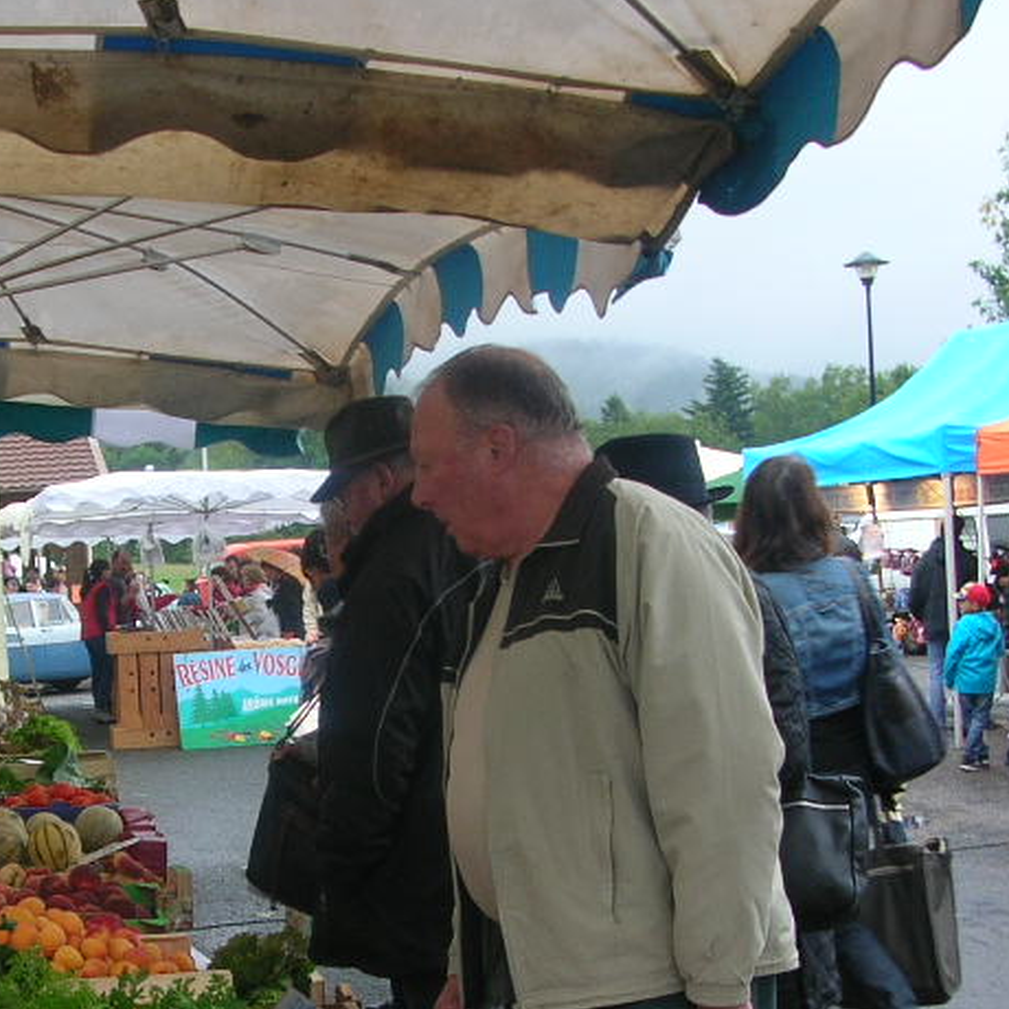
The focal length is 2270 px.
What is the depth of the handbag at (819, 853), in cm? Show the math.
Opposite edges: (825, 775), (814, 932)
Actual span: about 36.1 cm
Span in the image = sqrt((825 - 814)^2 + (932 - 775)^2) = 157 px
Distance = focal length * actual span / span in the image = 2270 * 36.1 / 157 = 522.0 cm
